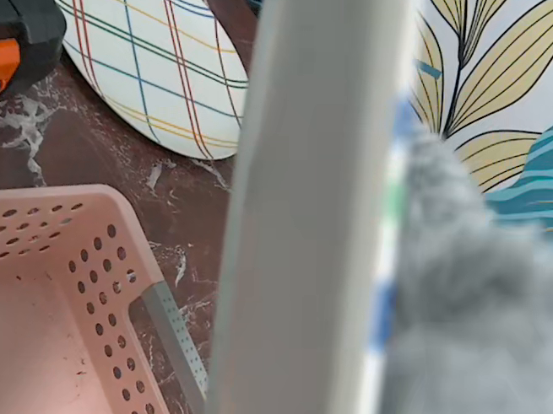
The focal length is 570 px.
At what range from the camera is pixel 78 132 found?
467 millimetres

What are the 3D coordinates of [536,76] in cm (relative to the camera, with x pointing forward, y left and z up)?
(74.3, -30.1, 13.9)

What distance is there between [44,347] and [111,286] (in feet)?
0.191

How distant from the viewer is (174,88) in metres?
0.588

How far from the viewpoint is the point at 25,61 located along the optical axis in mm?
384

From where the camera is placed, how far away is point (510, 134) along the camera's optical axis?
30.44 inches

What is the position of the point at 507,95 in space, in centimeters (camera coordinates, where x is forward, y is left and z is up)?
(76.2, -27.7, 12.2)

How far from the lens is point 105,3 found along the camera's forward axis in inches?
22.50

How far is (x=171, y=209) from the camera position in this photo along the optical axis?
1.658 feet

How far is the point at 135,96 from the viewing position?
1.758 ft

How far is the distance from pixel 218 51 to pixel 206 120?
11.3 cm

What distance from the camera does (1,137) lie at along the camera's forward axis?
0.404 metres

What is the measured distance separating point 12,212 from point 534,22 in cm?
64.3

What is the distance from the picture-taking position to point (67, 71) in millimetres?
492

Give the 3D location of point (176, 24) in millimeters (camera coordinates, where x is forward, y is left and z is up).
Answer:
(644, 114, 184)

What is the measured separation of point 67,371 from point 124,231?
0.096 metres
